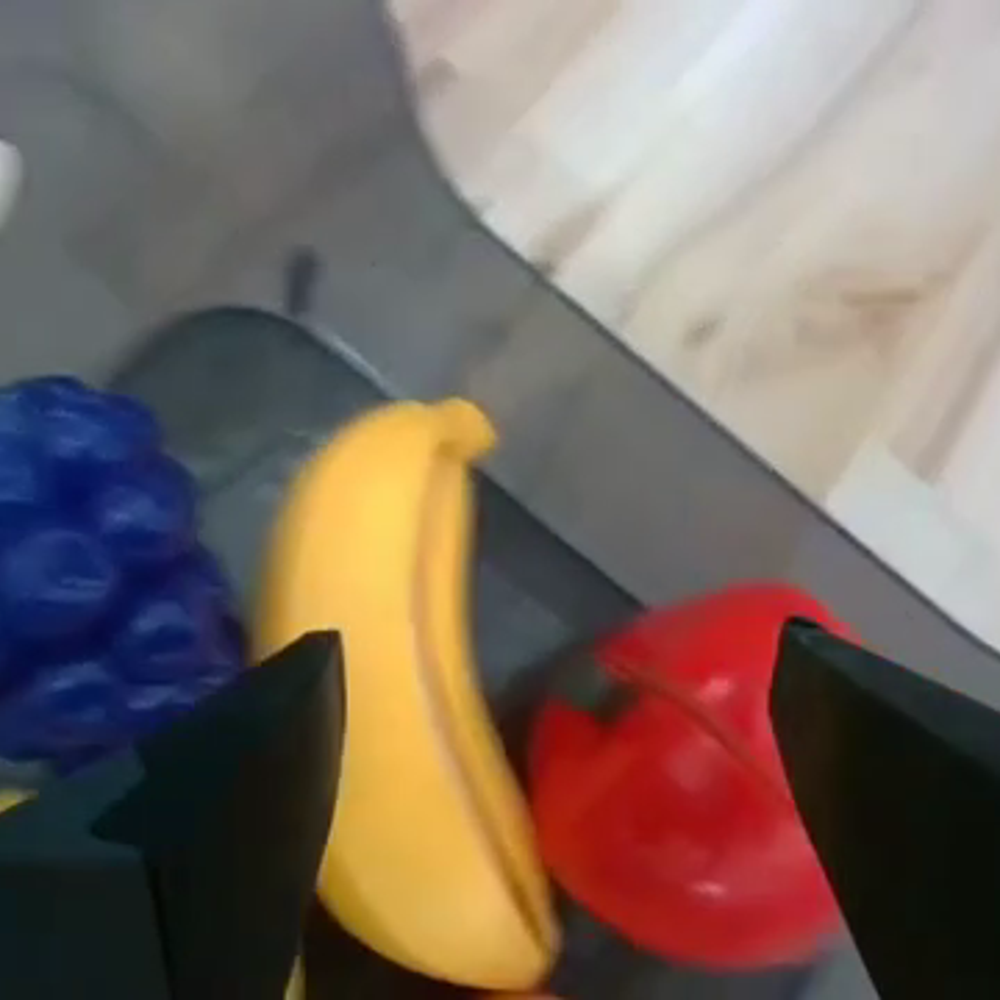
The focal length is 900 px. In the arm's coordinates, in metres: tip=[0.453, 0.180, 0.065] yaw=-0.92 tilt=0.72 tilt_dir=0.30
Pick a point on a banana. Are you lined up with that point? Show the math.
Banana: pixel (393, 668)
Spot straight below the gripper: (486, 691)
Offset right in the image: about -0.015 m
Offset up in the image: about 0.003 m
Image right, in the arm's axes = (cos(yaw), sin(yaw)) = (cos(-0.92), sin(-0.92)) = (0.606, -0.796)
Image up, in the arm's axes = (-sin(yaw), cos(yaw)) = (0.796, 0.606)
Move = offset right * image right + offset up * image up = -0.015 * (0.606, -0.796) + 0.003 * (0.796, 0.606) = (-0.007, 0.014) m
New position = tip + move = (0.453, 0.180) + (-0.007, 0.014) = (0.446, 0.194) m
Distance to move = sqrt((-0.007)^2 + 0.014^2) = 0.016 m
Lined up (within 0.02 m)? 0.016 < 0.02, so yes
